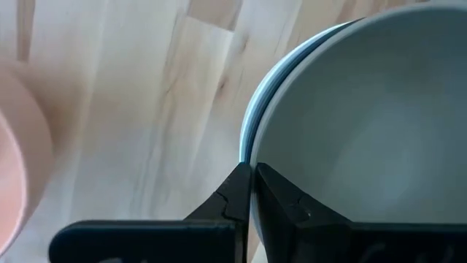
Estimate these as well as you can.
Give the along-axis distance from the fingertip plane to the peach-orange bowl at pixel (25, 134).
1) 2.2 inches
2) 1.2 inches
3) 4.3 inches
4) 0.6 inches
4)
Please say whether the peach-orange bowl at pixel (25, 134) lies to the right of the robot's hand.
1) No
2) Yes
1)
